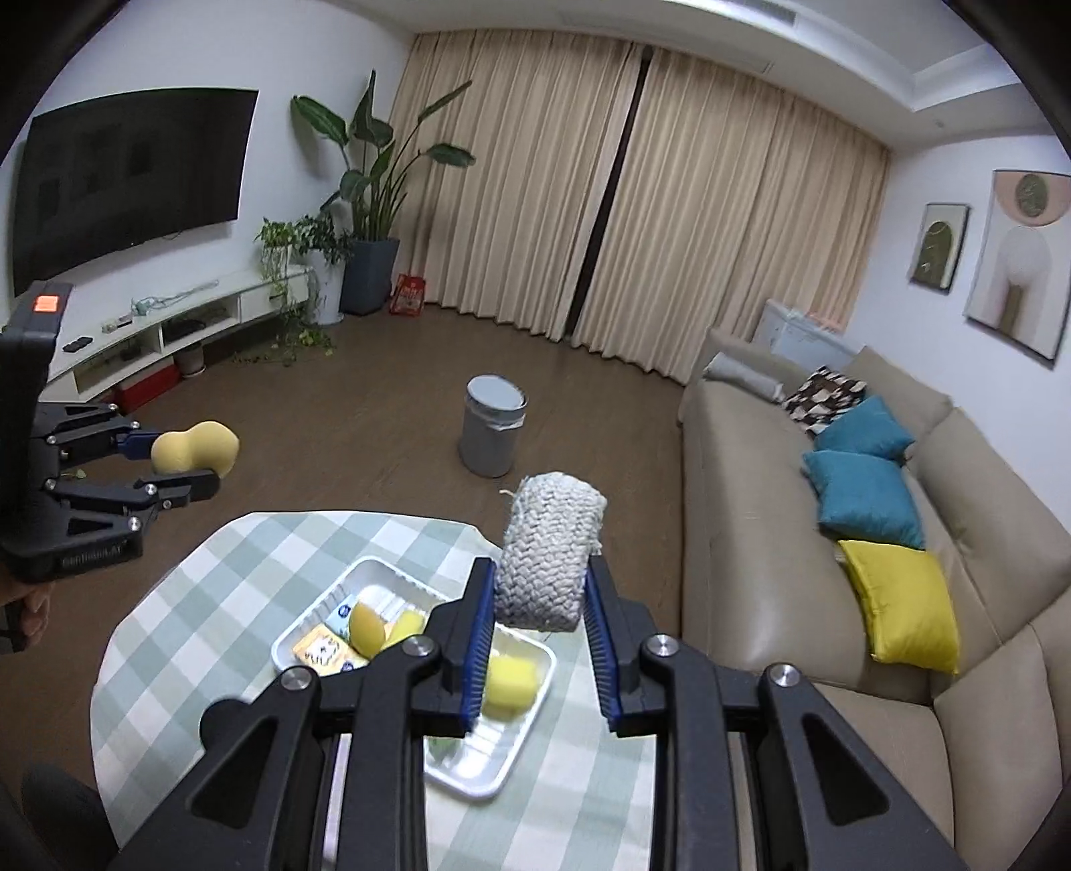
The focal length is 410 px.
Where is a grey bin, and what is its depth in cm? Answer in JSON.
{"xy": [496, 407], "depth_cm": 124.6}
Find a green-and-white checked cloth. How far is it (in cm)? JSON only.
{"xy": [570, 805], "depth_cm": 30.1}
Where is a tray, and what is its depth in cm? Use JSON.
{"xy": [477, 769], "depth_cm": 31.7}
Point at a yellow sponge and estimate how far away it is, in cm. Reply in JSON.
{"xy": [206, 445], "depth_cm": 17.3}
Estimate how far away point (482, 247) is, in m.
2.545
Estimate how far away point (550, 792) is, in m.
0.311
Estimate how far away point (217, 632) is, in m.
0.342
